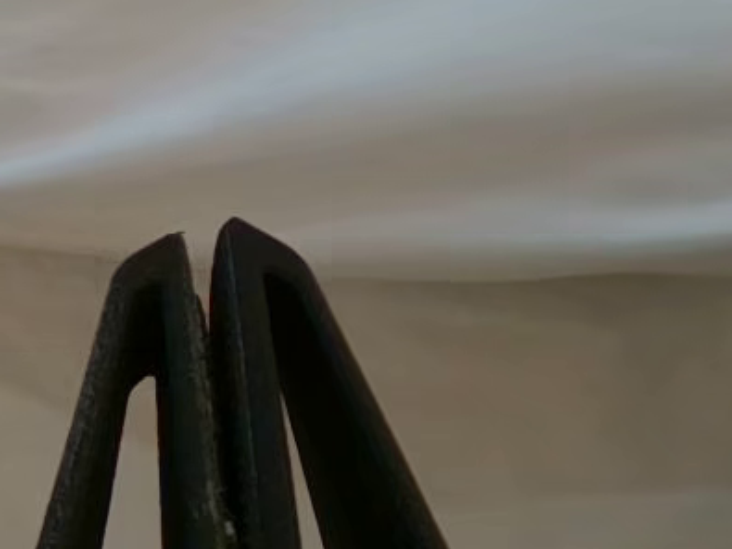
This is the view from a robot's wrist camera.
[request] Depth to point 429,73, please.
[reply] approximately 336 millimeters
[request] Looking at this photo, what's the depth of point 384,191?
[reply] approximately 348 millimeters
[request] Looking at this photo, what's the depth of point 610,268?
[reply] approximately 330 millimeters
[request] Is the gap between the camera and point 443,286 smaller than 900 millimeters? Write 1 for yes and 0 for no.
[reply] 1
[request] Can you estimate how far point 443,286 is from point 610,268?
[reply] approximately 63 millimeters
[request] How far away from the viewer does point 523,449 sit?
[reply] approximately 399 millimeters
